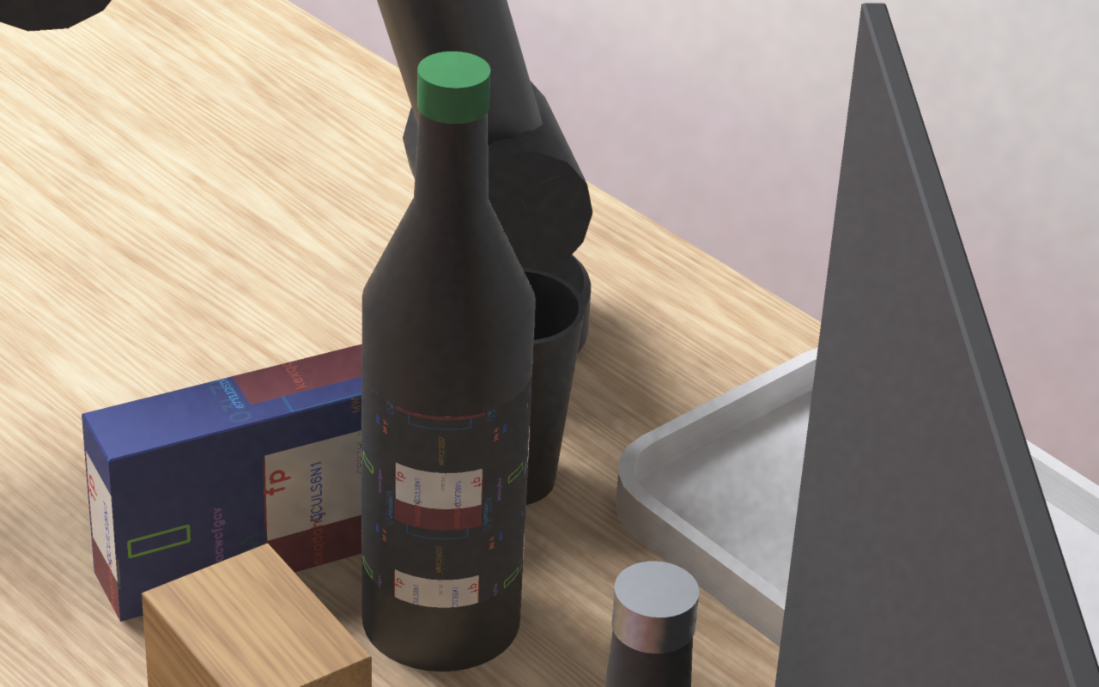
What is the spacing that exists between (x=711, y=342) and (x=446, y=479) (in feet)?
1.073

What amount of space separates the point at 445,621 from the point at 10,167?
0.507 metres

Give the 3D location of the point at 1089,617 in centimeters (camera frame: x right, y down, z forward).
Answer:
(26.2, 13.3, 125.4)

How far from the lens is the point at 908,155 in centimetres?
75.5

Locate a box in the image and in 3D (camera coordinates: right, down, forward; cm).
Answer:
(226, 475), at (-15.1, 6.1, 120.5)

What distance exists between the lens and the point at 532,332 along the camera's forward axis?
113.2cm

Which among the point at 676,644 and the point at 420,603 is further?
the point at 420,603

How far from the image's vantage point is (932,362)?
72.0 centimetres

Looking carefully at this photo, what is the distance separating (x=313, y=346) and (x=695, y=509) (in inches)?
9.56

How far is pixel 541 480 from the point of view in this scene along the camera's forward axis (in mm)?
1304

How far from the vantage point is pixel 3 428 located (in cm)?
134.3

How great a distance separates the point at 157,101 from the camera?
5.303 ft

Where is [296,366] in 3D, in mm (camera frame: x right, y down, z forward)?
(-121, 11, 1232)

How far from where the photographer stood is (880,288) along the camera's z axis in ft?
2.612

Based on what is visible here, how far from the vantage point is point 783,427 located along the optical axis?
1.367m

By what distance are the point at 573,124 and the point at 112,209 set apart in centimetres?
36.5

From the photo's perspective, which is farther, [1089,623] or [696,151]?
[696,151]

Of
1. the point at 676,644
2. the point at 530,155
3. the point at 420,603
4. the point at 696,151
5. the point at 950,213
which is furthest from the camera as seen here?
the point at 696,151
